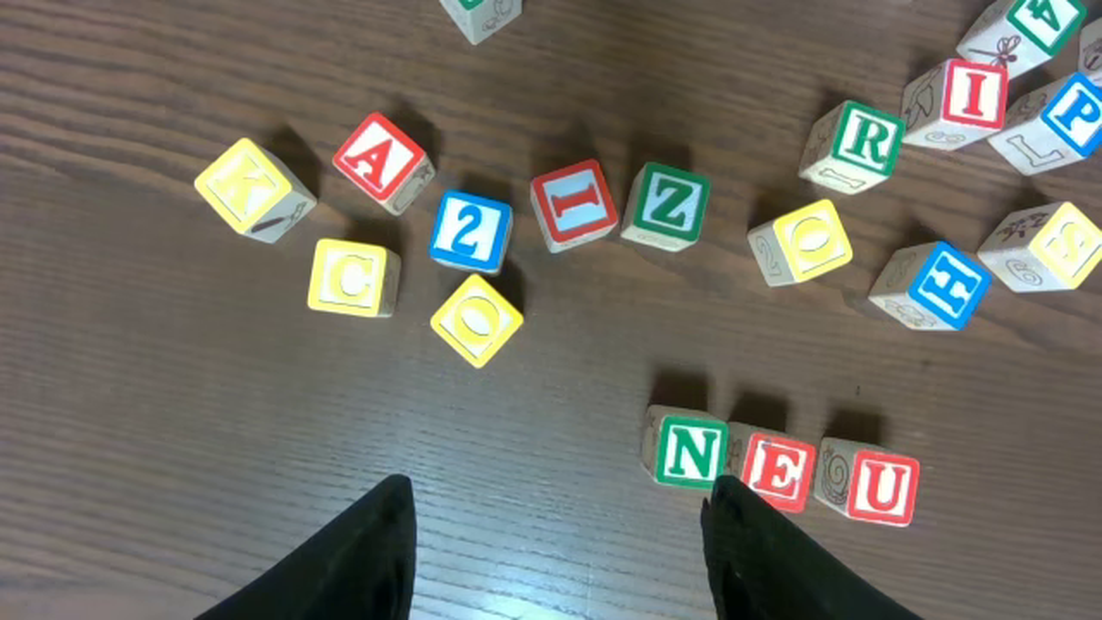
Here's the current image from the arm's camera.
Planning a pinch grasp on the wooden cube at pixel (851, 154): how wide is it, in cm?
3.9 centimeters
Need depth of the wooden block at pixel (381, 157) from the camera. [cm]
23.6 centimeters
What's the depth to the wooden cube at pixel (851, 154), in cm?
24.9 centimeters
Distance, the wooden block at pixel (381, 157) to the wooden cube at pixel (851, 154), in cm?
20.6 centimeters
